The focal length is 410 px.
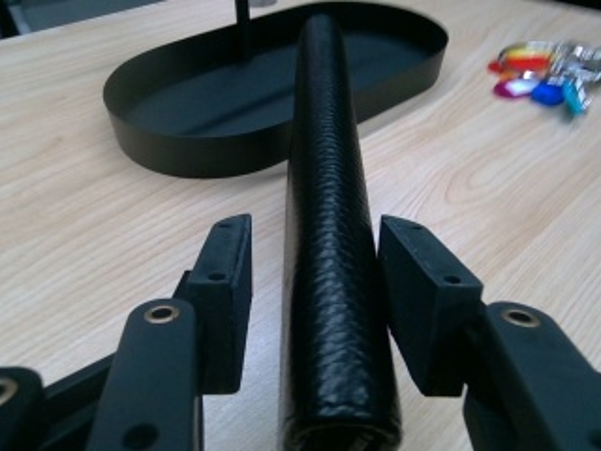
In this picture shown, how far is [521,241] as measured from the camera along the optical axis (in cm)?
22.3

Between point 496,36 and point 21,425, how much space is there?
0.500m

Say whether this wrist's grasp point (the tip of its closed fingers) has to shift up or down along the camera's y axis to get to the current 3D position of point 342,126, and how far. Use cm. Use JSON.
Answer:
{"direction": "up", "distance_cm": 4.7}

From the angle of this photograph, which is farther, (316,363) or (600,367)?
(600,367)

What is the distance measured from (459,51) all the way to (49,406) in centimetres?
43.7

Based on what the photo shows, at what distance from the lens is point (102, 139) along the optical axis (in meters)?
0.283

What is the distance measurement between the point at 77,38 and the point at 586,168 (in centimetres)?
47.4

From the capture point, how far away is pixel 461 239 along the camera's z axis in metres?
0.223

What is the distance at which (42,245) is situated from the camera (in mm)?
211

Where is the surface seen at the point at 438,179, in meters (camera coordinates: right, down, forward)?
(0.085, -0.029, 0.259)

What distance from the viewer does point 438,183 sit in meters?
0.256

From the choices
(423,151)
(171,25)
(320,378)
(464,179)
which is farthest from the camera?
(171,25)

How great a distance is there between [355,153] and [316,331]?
90 millimetres

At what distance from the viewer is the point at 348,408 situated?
0.225ft

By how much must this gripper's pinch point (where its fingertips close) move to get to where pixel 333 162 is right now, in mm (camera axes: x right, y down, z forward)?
(8, -29, 23)

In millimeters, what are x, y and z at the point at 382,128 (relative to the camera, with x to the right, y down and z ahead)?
(59, -70, 300)

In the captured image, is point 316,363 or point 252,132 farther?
point 252,132

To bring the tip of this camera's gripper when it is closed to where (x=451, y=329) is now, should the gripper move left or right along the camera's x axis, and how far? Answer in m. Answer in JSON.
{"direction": "right", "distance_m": 0.025}

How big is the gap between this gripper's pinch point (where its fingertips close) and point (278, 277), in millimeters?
91

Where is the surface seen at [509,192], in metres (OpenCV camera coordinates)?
(0.125, -0.020, 0.251)

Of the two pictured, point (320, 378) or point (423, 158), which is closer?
point (320, 378)

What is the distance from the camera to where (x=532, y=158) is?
0.277m

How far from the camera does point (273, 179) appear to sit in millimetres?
255

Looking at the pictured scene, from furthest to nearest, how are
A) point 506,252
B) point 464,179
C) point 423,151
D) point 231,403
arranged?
point 423,151, point 464,179, point 506,252, point 231,403

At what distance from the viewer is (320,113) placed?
17.0cm

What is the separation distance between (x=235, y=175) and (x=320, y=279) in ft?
0.580

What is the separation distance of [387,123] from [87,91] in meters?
0.249
